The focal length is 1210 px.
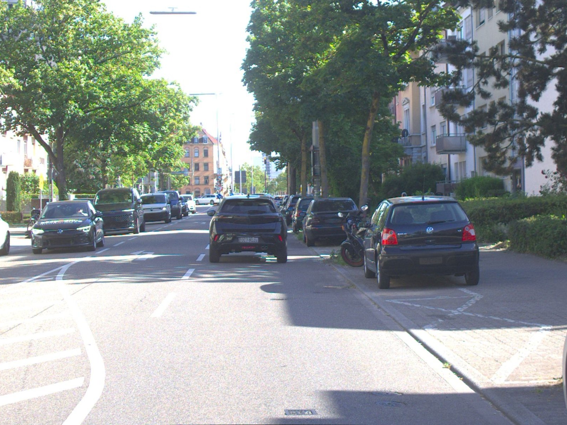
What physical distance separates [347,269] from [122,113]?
32875mm

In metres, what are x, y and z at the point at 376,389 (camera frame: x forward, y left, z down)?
(9.60, -0.73, 1.39)

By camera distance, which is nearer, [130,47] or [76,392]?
[76,392]

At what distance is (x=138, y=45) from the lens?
179 ft

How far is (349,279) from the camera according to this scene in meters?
21.8

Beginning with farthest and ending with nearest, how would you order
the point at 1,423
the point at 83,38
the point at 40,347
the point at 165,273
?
the point at 83,38, the point at 165,273, the point at 40,347, the point at 1,423

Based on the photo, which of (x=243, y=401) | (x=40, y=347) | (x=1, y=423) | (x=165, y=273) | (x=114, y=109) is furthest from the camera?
(x=114, y=109)

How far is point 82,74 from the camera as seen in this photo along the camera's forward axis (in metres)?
51.0

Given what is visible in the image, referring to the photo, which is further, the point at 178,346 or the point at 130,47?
the point at 130,47

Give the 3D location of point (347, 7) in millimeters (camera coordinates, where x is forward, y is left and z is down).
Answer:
(26118, -1365, -4379)

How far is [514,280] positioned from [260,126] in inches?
2037

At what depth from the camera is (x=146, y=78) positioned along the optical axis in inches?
2100

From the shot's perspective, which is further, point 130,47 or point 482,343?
point 130,47

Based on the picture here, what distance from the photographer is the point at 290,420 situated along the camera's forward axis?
827 centimetres

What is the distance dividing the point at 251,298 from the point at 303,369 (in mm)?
7221

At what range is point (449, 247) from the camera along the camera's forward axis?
19.0 m

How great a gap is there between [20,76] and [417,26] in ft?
94.0

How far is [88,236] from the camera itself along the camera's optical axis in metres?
34.0

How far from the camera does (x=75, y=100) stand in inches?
2122

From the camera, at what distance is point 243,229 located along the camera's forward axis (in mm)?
26595

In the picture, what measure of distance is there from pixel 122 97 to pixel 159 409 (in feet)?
145

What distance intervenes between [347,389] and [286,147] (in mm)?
60828

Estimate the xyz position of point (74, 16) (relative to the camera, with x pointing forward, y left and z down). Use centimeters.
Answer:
(5078, 875, -819)
